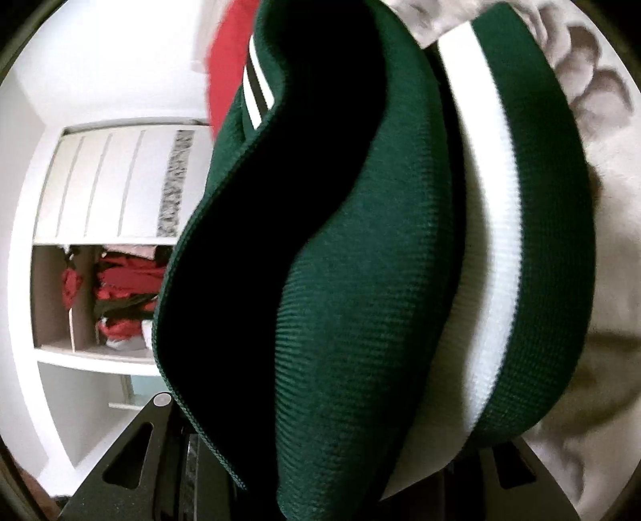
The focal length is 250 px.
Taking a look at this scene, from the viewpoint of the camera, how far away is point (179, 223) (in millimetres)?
1456

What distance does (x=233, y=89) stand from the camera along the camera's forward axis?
712 mm

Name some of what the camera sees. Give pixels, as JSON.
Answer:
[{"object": "broad white band", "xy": [497, 240]}]

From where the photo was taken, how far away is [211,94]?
0.758 m
